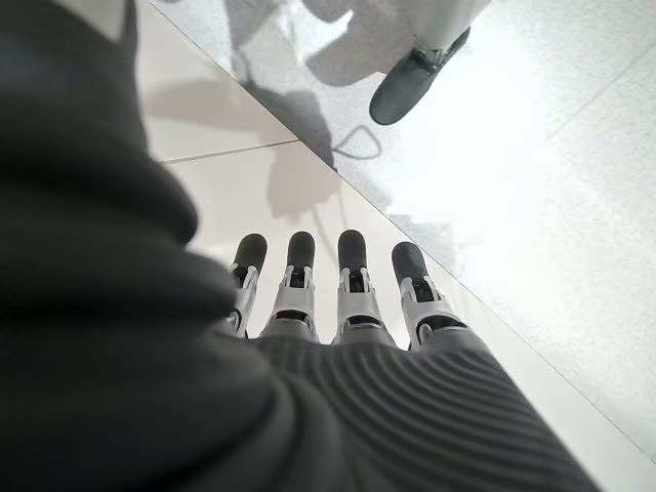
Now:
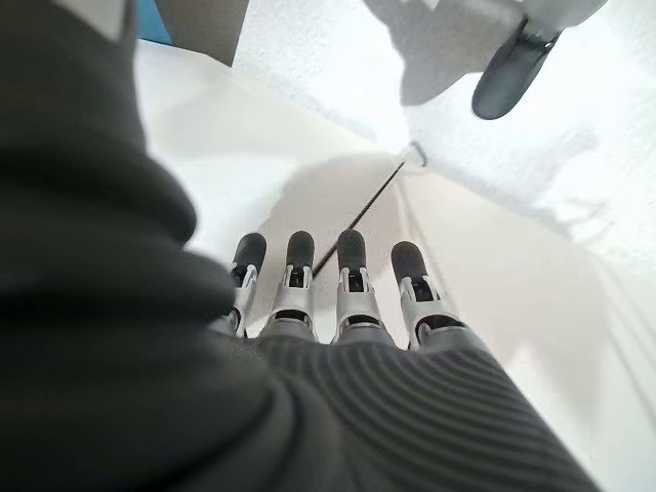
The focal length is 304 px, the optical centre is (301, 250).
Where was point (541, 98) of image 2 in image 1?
[426, 117]
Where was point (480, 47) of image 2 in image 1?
[386, 54]
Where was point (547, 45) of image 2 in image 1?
[434, 67]
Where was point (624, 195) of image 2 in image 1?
[472, 216]
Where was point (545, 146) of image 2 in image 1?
[421, 160]
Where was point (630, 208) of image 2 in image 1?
[475, 228]
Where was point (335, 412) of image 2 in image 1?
on the gripper
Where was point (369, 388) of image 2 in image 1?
on the gripper
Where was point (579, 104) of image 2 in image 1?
[454, 129]
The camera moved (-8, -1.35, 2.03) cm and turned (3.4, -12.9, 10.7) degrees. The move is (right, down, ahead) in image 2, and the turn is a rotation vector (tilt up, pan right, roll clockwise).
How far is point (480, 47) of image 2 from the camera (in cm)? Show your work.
In image 1: (386, 54)
Lens distortion: small
Without the rotation = (386, 54) rotated by (-3.4, 12.9, -10.7) degrees = (421, 46)
Shift in x = 421 - 480 = -59 px
Pixels from centre = 421 - 301 = 120 px
Depth = (focal length * move right - pixels from centre * move ahead) / shift = (304 * (-8) - 120 * 2.03) / (-59) = (-2432 - 243.6) / (-59) = -2675.6 / (-59) = 45.3 cm
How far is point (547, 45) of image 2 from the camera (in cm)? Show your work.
In image 1: (434, 67)
Lens distortion: small
Without the rotation = (434, 67) rotated by (-3.4, 12.9, -10.7) degrees = (478, 41)
Shift in x = 478 - 547 = -69 px
Pixels from centre = 478 - 301 = 177 px
Depth = (focal length * move right - pixels from centre * move ahead) / shift = (304 * (-8) - 177 * 2.03) / (-69) = (-2432 - 359.31) / (-69) = -2791.31 / (-69) = 40.5 cm
